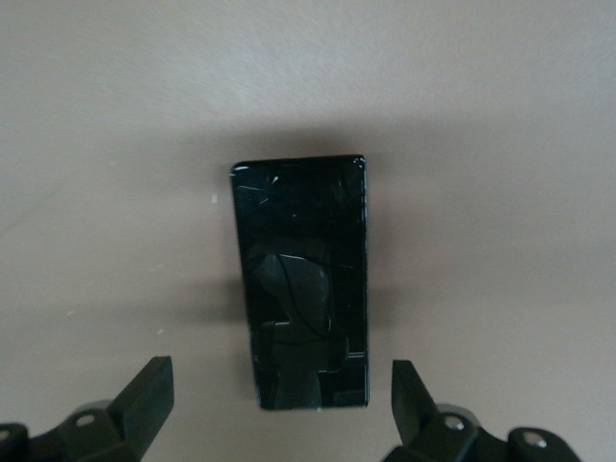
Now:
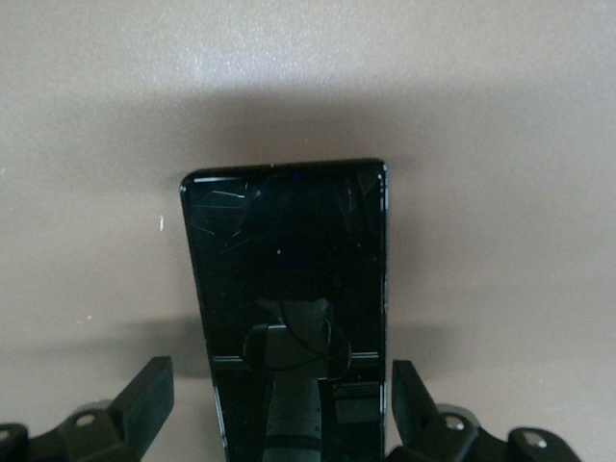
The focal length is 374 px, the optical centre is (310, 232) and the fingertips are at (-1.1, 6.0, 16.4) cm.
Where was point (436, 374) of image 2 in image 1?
[407, 327]
